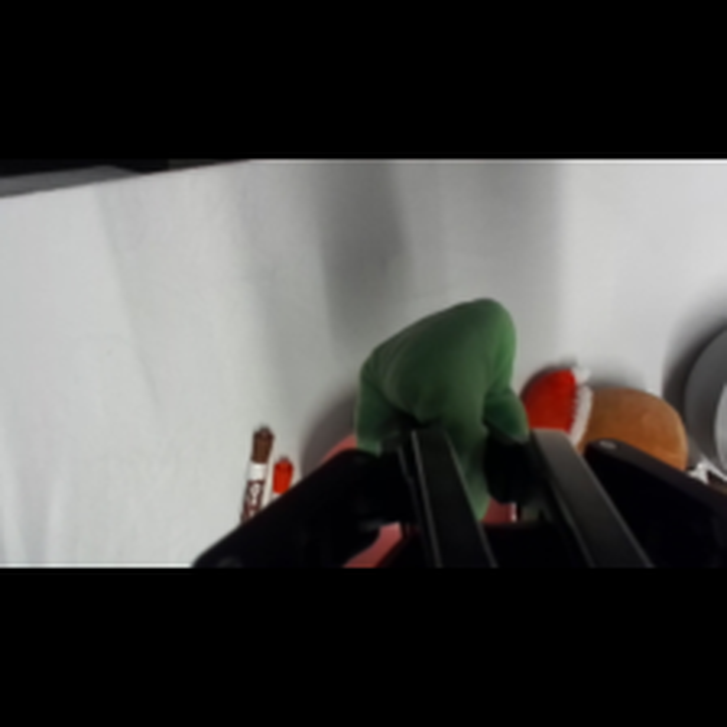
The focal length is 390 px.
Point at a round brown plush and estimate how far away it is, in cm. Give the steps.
Location: (640, 420)
Edges: (591, 416), (686, 435)
Size in the image = sqrt((686 - 591)^2 + (435 - 416)^2) = 97 px
True size ≈ 7.3 cm
Distance from the camera = focal length * true size / size in the image = 390 * 7.3 / 97 = 29.4 cm
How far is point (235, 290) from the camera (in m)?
0.332
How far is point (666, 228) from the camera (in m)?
0.336
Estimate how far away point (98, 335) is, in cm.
33.5
